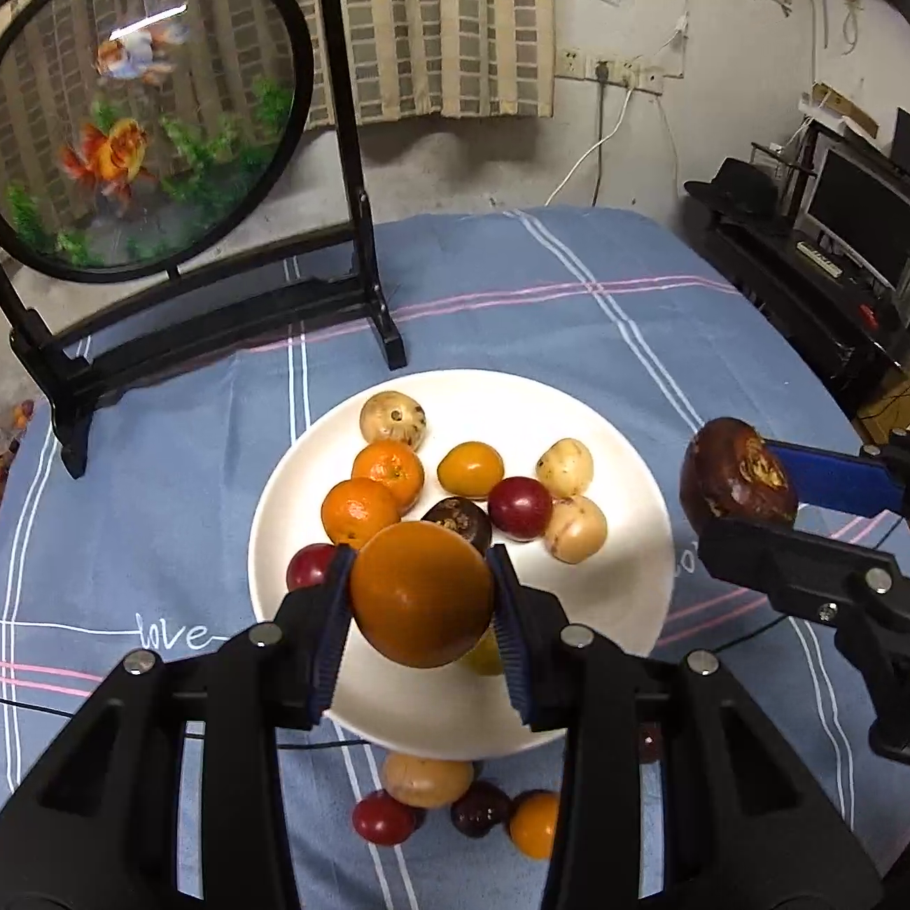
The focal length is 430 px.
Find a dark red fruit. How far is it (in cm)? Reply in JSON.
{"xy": [308, 567], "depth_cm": 21.9}
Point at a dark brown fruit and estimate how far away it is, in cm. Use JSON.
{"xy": [728, 475], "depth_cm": 8.5}
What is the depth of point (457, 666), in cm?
21.7
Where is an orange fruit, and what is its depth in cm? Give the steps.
Location: (358, 507)
Endpoints: (325, 532), (387, 488)
Apparent span = √((387 - 325)² + (532 - 488)²) = 76 px
True span ≈ 4.1 cm
Distance = focal length × true span / apparent span = 430 × 4.1 / 76 = 23.2 cm
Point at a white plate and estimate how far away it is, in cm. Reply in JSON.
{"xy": [448, 712], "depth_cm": 19.6}
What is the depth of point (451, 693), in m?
0.206
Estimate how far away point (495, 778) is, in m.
0.180
